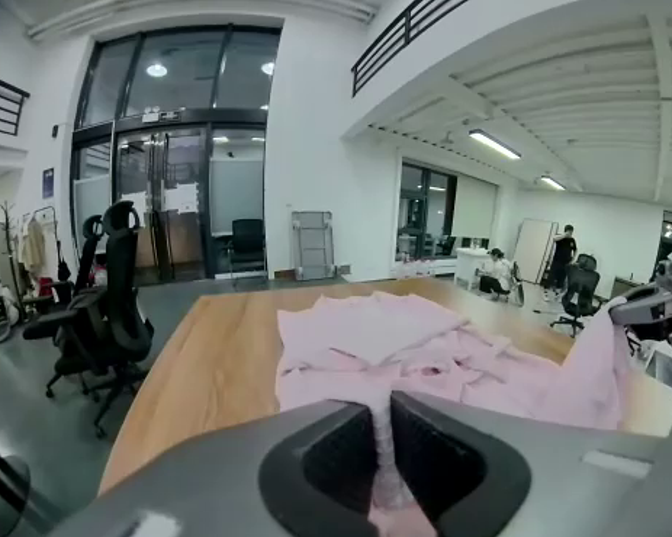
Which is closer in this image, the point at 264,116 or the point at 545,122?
the point at 545,122

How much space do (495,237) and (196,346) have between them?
6.62 meters

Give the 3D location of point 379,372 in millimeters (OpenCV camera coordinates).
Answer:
(69, 174, 338)

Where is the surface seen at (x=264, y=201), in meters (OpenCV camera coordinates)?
(-1.113, -1.042, 3.382)

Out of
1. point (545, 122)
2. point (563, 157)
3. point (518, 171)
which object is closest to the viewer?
point (545, 122)

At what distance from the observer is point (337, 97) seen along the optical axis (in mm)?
3210

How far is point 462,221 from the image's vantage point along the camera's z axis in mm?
4874

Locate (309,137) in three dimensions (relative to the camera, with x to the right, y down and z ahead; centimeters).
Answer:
(-47.4, -209.5, 331.7)

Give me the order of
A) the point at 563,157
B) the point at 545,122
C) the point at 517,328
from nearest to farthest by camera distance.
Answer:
the point at 517,328 < the point at 545,122 < the point at 563,157

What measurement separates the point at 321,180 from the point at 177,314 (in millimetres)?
2795

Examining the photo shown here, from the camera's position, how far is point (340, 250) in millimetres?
3874

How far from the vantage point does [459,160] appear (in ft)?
13.67

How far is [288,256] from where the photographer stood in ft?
11.91

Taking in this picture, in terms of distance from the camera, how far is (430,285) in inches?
34.68

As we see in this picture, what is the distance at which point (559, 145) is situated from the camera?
2.11m

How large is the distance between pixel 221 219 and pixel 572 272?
17.616 feet

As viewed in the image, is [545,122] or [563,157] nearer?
[545,122]

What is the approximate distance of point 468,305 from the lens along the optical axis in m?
0.65

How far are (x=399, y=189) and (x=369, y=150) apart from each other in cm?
92.7

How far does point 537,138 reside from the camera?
221.1 centimetres

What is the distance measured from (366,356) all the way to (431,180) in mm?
5105

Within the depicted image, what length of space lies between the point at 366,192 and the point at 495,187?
4.07 metres
